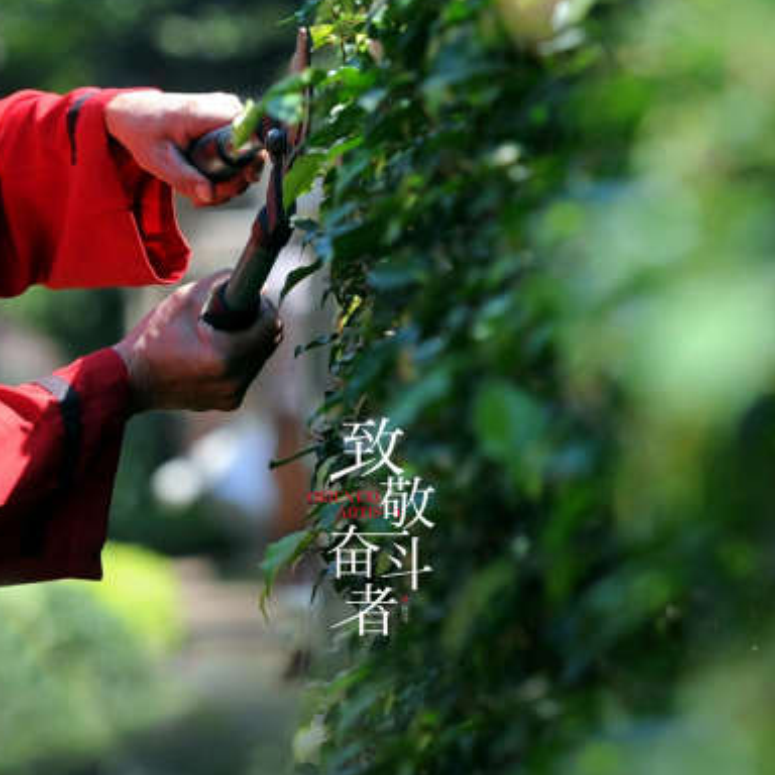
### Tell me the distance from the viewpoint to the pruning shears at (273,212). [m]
2.413 m

